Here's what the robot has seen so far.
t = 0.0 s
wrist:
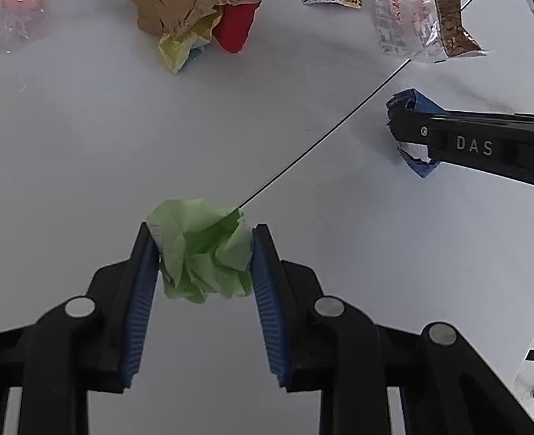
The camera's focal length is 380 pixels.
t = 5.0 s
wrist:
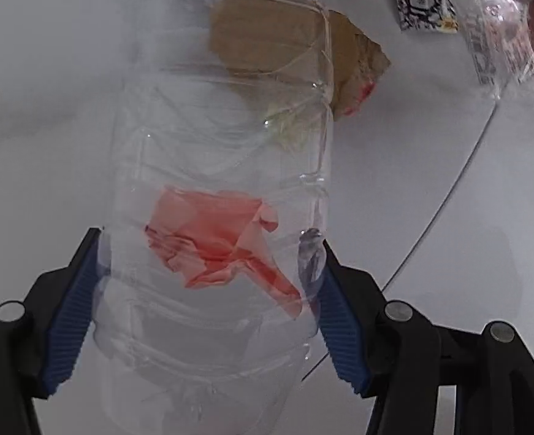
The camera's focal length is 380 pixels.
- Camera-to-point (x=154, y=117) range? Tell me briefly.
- Roughly 125 mm from the viewpoint.
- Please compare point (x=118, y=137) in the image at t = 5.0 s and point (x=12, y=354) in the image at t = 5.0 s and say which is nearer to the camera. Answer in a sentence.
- The nearer one is point (x=12, y=354) in the image at t = 5.0 s.
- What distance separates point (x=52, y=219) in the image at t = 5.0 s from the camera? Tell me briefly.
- Around 186 mm.
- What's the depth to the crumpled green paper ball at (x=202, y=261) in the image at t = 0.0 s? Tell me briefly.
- Estimated at 114 mm.
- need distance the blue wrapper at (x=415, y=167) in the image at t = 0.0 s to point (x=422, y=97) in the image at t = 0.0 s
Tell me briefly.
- About 45 mm, straight-line.
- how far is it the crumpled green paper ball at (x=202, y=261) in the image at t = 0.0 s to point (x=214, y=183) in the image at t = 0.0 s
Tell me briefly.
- Close to 112 mm.
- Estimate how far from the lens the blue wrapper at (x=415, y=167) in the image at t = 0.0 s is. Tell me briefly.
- Depth: 236 mm.
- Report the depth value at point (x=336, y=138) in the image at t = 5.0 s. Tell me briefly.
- Somewhere near 216 mm.
